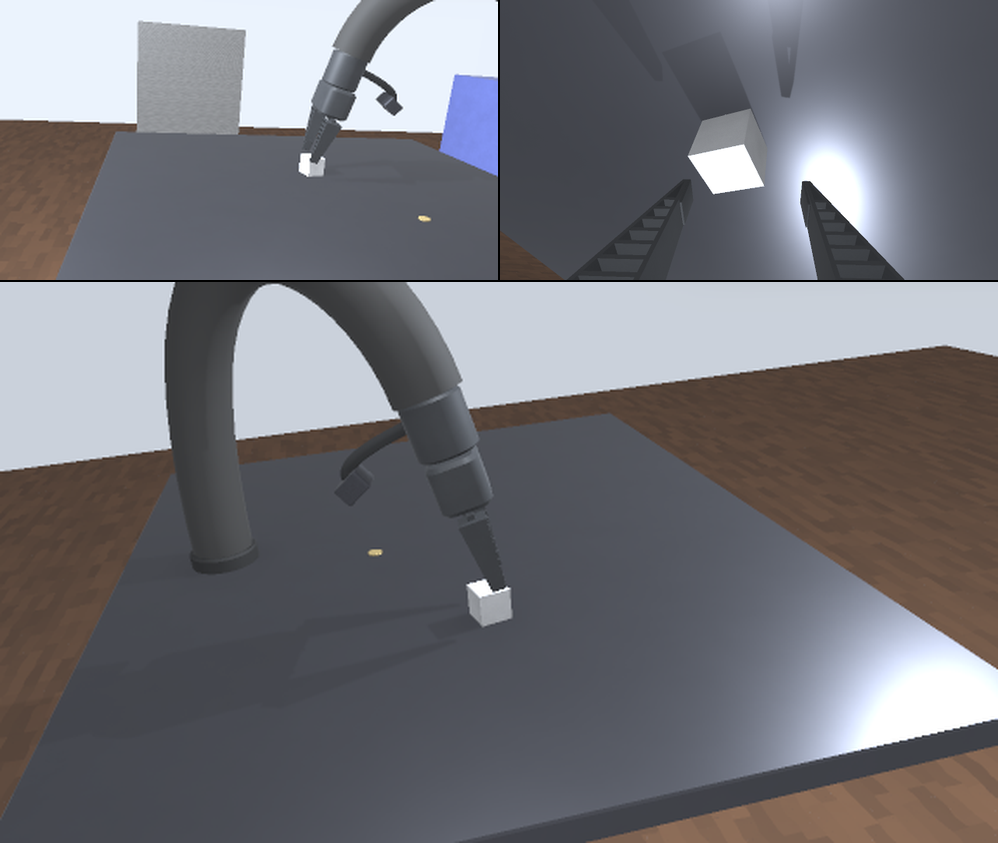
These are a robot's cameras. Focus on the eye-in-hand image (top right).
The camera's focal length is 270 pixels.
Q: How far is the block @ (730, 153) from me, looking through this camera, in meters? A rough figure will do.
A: 0.16
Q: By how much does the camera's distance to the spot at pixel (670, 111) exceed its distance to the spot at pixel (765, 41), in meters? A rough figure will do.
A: 0.04
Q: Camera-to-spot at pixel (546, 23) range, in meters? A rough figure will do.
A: 0.16
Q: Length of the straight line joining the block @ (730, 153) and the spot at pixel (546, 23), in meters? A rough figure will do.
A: 0.13
